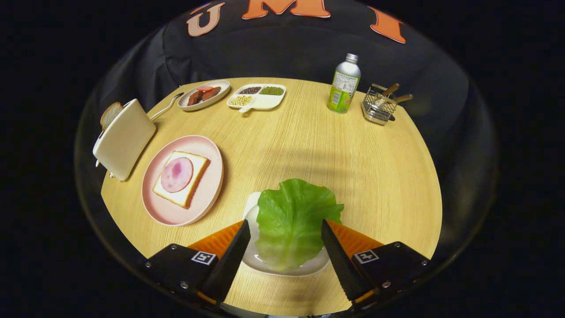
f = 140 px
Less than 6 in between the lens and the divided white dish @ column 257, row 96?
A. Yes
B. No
B.
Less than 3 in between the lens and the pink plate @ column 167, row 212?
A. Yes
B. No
B.
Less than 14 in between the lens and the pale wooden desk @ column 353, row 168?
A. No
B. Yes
B.
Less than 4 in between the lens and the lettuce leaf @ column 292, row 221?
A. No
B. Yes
A.
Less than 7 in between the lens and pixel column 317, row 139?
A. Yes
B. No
B.
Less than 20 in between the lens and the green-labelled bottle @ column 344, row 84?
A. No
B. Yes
B.
